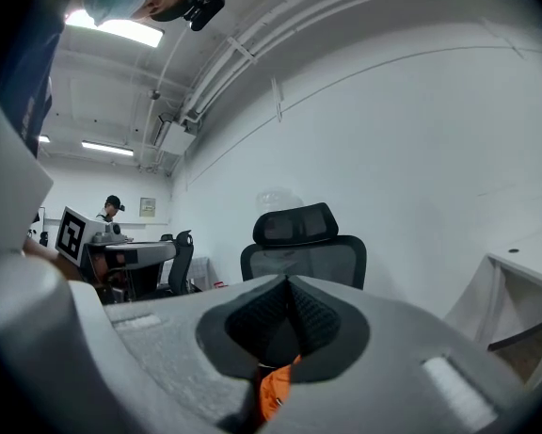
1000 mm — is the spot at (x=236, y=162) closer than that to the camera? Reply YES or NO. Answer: NO
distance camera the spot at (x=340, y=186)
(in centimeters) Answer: 85.0 cm
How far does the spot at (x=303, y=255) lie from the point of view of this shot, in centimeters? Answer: 57.3 cm
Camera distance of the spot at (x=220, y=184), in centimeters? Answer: 184.7 cm
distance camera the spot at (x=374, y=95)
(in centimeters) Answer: 62.5 cm
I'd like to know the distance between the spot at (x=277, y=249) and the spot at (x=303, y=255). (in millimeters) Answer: 120 mm
